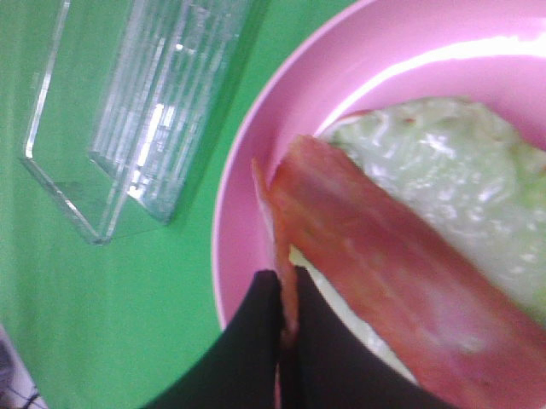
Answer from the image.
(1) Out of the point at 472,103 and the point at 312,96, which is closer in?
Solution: The point at 472,103.
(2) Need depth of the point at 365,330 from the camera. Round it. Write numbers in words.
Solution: Sixteen centimetres.
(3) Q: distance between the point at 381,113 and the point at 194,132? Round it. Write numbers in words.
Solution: Fourteen centimetres.
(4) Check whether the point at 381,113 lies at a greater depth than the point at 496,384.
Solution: Yes.
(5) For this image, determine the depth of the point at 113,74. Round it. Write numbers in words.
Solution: Thirty-three centimetres.
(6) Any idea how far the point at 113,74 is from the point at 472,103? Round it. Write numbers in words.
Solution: Twenty-seven centimetres.
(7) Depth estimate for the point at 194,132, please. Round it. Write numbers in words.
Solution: Twenty-seven centimetres.
